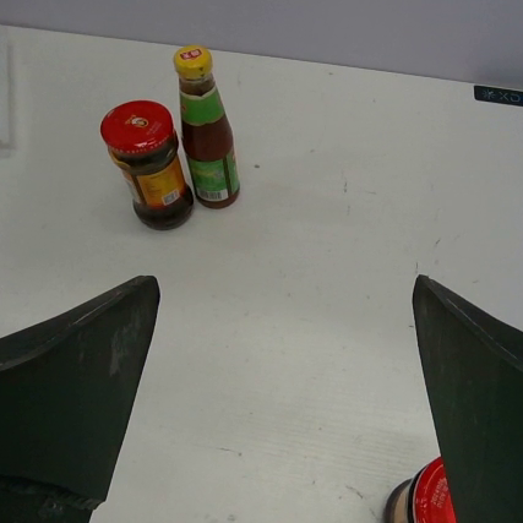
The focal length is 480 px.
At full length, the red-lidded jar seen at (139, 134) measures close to 14 centimeters.
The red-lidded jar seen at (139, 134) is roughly 6 centimeters across.
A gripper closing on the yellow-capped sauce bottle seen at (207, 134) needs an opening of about 4 centimeters.
